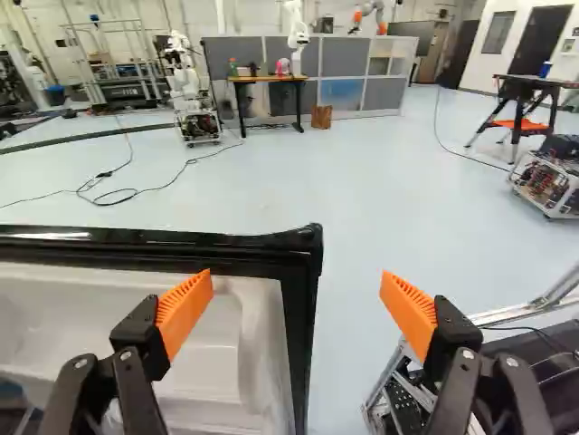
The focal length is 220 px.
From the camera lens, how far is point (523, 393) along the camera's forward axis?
0.277 ft

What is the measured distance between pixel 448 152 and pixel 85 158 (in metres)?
4.60

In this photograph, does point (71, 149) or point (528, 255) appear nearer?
point (528, 255)

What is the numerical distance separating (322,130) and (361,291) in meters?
3.02

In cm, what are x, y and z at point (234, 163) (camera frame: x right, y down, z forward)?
(-73.2, -71.8, 245.7)

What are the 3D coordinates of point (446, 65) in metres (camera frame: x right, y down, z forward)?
(5.190, -5.668, 7.447)

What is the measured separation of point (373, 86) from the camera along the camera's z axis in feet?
12.54

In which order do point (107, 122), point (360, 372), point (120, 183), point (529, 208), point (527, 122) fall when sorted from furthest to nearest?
point (107, 122) → point (527, 122) → point (120, 183) → point (529, 208) → point (360, 372)

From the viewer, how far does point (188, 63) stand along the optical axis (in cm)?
221.9

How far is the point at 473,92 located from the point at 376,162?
7.57m

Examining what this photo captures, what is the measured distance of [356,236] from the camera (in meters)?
1.45

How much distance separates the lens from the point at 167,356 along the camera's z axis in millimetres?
119

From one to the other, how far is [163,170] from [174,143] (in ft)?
3.10

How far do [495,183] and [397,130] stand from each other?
1799 millimetres

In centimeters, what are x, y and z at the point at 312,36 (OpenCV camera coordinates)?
(20.0, -282.0, 316.5)

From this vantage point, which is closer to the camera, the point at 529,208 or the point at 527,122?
the point at 529,208

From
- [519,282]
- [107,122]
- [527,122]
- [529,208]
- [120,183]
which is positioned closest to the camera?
[519,282]

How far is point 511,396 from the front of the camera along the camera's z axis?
0.279 feet

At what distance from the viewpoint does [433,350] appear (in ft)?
0.37

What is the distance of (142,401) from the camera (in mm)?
83

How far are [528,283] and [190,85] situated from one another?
346.1cm

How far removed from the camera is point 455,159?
2534 mm

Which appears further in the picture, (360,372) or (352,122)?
(352,122)
